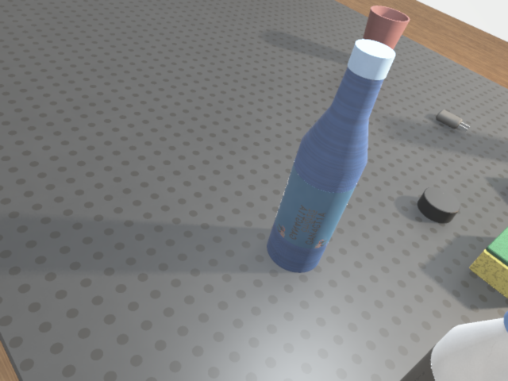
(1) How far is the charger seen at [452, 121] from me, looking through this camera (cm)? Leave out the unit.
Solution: 73.1
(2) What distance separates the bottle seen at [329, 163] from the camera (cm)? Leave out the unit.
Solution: 33.6
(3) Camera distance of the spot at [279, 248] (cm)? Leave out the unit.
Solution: 41.8
